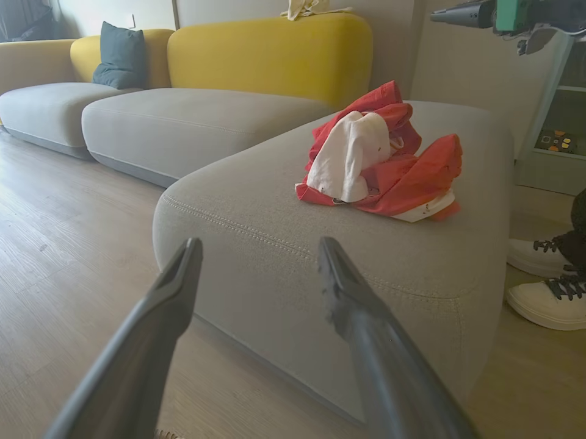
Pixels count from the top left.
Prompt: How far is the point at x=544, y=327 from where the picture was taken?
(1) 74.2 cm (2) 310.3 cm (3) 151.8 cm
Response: (1) 74.2 cm

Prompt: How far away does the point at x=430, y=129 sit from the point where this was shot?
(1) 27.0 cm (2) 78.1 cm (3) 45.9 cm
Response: (2) 78.1 cm

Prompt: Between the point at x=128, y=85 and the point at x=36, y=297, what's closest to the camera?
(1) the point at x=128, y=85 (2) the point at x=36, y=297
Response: (2) the point at x=36, y=297

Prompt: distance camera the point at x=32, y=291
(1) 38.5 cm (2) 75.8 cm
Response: (2) 75.8 cm

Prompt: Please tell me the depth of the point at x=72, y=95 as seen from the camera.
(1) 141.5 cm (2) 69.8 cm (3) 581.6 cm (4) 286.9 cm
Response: (1) 141.5 cm

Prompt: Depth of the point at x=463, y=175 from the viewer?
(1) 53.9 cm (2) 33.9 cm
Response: (1) 53.9 cm

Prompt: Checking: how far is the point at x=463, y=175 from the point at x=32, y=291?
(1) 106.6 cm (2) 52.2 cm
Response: (1) 106.6 cm

